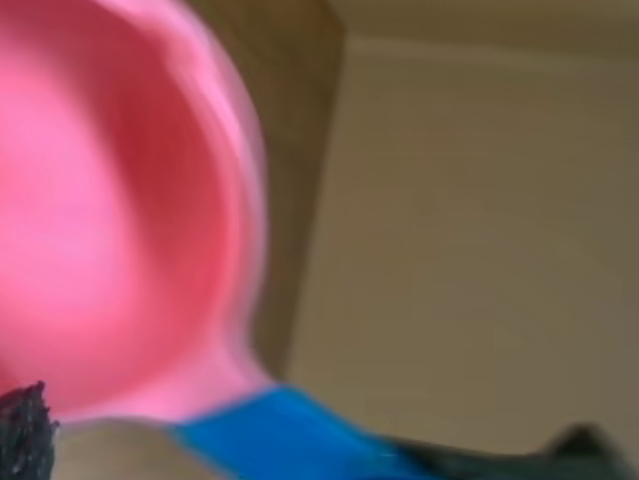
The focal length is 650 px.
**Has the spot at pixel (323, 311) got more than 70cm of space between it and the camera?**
Yep

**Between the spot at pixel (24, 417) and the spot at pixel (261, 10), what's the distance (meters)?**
Approx. 0.647m

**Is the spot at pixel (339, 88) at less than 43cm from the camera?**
Nope

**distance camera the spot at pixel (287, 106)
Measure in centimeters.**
Approx. 78.5cm

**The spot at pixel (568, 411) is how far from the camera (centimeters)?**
Approx. 81.2cm

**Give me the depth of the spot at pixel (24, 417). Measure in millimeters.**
Approx. 93mm

